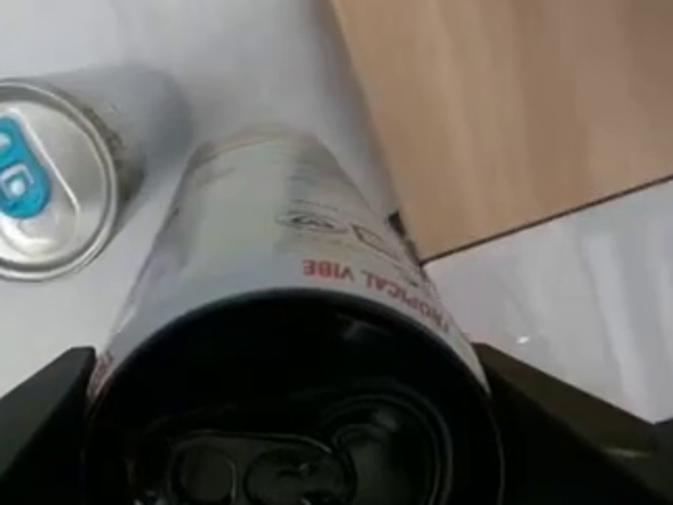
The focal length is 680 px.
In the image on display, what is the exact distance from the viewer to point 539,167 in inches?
10.12

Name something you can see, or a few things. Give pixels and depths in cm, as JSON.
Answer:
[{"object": "tall slim white can", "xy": [271, 358], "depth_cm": 8.5}]

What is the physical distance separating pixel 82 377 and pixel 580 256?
26.9 cm

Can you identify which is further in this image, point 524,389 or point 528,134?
point 528,134

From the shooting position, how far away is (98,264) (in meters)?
0.304

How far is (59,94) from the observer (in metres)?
0.158

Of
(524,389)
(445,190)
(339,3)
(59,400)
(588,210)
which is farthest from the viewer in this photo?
(588,210)

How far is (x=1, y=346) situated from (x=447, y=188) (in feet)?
0.740

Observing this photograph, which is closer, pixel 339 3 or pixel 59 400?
pixel 59 400

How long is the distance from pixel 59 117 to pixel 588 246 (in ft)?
0.783

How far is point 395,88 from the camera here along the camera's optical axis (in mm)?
246

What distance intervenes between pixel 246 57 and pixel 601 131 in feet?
0.452

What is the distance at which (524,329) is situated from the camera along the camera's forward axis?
32.6 centimetres

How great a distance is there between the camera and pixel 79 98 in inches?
6.47

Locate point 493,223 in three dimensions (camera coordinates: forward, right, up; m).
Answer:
(0.262, 0.056, 0.010)

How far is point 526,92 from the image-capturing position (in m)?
0.249

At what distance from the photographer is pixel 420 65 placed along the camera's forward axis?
0.802ft

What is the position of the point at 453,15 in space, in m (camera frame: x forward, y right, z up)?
(0.240, 0.038, 0.080)
